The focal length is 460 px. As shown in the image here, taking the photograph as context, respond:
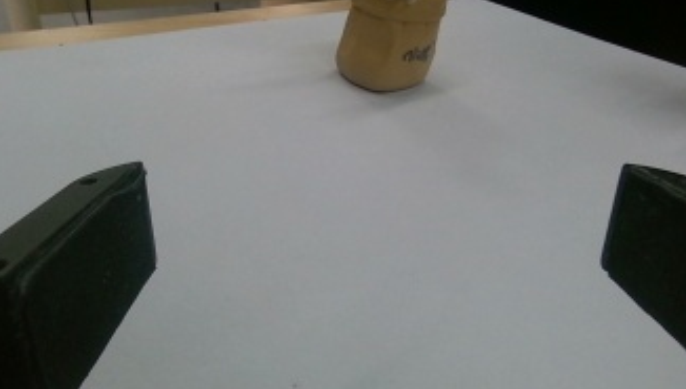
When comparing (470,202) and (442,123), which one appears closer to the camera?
(470,202)

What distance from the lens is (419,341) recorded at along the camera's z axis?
190 mm

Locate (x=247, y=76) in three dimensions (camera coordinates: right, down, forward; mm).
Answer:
(-77, -95, 362)

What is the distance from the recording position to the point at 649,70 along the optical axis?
51.8cm

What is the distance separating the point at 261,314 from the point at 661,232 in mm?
145

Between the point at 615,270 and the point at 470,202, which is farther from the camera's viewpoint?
the point at 470,202

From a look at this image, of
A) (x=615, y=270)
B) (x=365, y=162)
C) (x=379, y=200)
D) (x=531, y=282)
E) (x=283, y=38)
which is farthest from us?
(x=283, y=38)

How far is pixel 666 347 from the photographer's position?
8.14 inches

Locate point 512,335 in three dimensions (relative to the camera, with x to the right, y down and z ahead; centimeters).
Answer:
(7.2, 6.0, 19.9)

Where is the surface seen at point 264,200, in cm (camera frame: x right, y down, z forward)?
(-4.2, 0.3, 24.4)

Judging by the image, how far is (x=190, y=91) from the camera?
12.92 inches

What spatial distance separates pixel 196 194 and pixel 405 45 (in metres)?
0.204

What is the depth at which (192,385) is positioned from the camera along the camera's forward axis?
6.35 inches

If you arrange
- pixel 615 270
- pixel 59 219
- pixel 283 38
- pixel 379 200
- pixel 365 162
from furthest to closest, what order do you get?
pixel 283 38
pixel 365 162
pixel 379 200
pixel 615 270
pixel 59 219

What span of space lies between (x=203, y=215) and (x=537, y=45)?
478 millimetres

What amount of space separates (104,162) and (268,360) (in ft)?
0.497

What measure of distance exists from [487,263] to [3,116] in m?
0.291

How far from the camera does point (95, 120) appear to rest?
27.9 cm

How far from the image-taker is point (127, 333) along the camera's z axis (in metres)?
0.173

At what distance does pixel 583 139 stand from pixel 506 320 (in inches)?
8.54

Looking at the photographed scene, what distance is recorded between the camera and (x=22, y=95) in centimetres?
28.9

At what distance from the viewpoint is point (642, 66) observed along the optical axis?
0.529 meters

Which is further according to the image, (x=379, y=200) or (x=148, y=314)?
(x=379, y=200)
